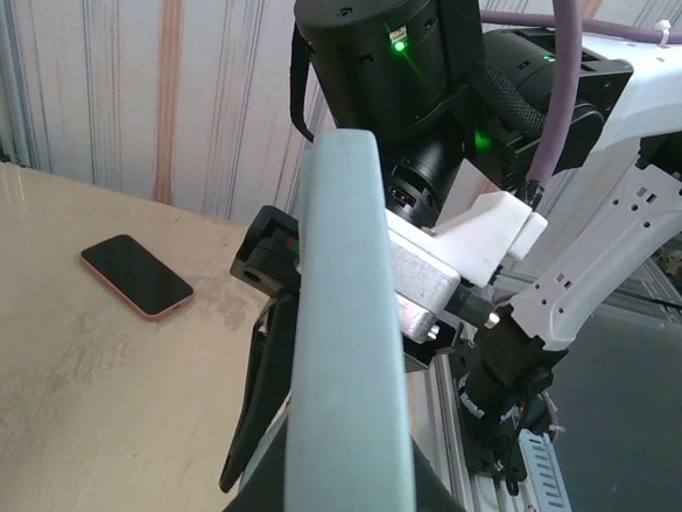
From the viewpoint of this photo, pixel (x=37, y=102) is seventy centimetres away.
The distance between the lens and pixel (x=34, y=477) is thirty-eight centimetres.
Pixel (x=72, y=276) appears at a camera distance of fifty-six centimetres.
